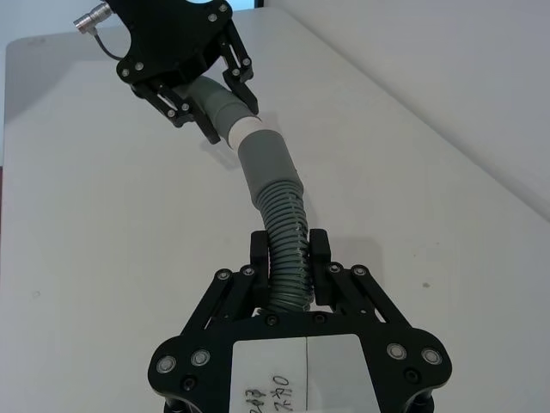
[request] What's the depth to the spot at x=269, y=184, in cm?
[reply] Roughly 18 cm
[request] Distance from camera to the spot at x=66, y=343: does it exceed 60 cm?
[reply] No
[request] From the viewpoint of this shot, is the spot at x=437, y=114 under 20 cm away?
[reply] No
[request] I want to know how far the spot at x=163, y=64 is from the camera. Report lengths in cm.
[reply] Roughly 24 cm
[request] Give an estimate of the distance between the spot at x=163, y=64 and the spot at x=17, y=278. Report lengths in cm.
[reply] Roughly 24 cm
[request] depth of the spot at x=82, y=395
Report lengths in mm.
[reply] Roughly 248 mm
